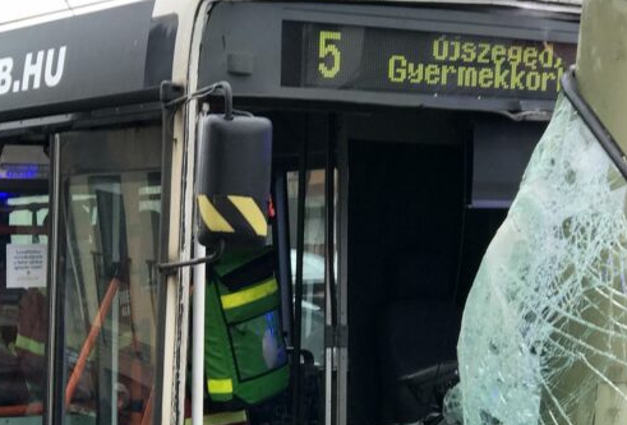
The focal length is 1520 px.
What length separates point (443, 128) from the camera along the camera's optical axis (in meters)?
5.82

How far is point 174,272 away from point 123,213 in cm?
47

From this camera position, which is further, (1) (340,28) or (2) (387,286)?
(2) (387,286)

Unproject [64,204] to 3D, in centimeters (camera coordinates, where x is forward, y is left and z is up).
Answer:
(514, 84, 3)

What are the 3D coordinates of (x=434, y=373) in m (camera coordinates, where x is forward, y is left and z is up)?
(5.55, -0.44, -0.59)

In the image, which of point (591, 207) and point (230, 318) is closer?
point (591, 207)

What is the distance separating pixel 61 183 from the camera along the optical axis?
16.9 ft

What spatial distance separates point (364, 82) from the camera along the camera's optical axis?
4.83 metres

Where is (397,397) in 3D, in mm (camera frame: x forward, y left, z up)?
(5726, -318, -699)

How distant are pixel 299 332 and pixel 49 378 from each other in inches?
37.8

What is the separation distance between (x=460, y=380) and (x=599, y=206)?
746 millimetres

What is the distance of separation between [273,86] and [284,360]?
1220 millimetres

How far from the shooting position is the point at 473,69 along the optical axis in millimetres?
5054

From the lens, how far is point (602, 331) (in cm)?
430

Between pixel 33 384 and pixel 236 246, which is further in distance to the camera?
pixel 33 384

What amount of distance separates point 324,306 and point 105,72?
4.10 feet

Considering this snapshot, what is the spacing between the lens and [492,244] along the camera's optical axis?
4638 mm

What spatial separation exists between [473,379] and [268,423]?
115cm

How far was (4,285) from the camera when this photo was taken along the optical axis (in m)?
5.75

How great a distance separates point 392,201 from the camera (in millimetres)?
5876

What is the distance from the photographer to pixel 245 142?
13.8ft
